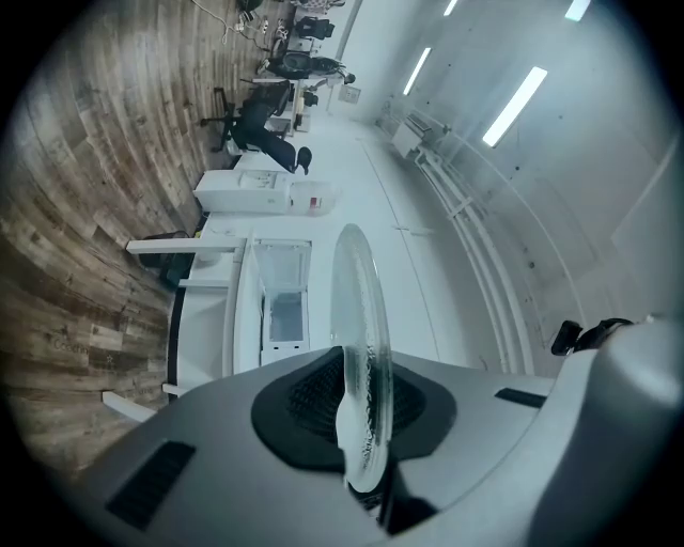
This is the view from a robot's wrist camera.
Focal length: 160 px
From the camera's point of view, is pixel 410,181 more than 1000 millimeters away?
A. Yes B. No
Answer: A
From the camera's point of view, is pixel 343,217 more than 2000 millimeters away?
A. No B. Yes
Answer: A
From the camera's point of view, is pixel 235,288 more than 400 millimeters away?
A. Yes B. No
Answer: A
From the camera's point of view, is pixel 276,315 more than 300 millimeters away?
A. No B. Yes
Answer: B
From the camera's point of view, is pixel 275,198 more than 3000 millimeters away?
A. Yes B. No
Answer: B
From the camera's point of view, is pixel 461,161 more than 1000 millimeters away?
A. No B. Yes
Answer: B
